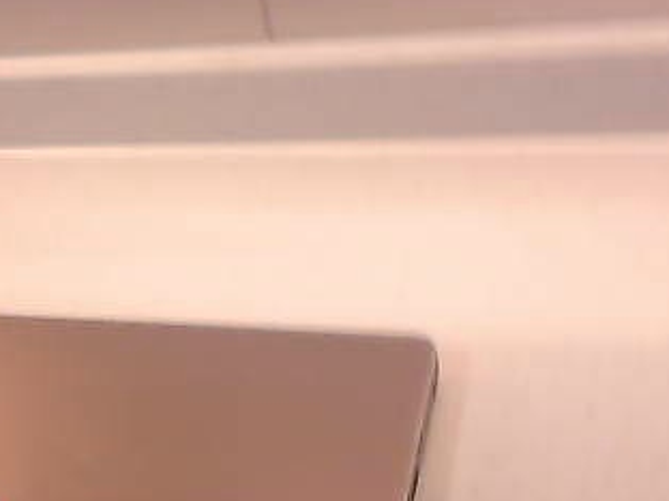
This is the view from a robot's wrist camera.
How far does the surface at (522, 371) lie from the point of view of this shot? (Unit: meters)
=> 0.385 m
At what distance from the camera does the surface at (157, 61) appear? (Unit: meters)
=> 0.531 m
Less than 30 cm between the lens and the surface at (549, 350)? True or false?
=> False
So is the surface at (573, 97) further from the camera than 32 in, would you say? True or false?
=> False
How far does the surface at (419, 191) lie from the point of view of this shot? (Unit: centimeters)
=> 49.0 cm
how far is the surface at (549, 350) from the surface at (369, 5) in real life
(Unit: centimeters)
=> 20.0 cm
